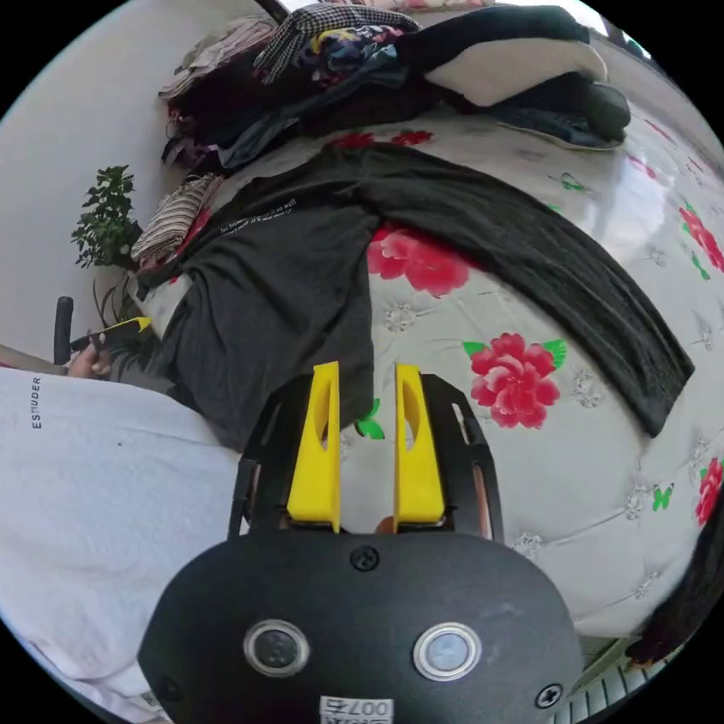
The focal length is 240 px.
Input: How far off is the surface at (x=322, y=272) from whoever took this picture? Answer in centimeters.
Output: 38.1cm
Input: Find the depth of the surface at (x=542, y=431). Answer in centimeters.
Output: 21.1cm
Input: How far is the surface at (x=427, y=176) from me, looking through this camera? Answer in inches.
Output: 14.1in
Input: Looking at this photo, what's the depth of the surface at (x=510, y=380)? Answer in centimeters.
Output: 23.8cm
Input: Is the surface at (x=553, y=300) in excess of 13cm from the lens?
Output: Yep
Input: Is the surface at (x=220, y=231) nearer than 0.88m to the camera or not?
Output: Yep
